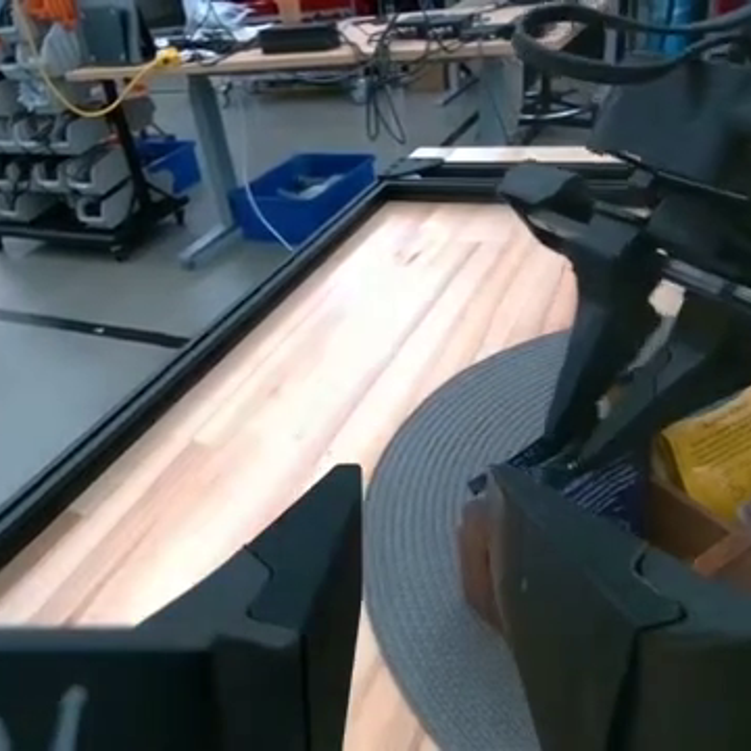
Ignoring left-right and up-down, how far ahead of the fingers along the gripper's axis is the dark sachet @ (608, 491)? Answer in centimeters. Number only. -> 14.0
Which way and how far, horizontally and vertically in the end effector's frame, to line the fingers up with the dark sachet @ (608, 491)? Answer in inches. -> right by 3.4, then down by 3.0
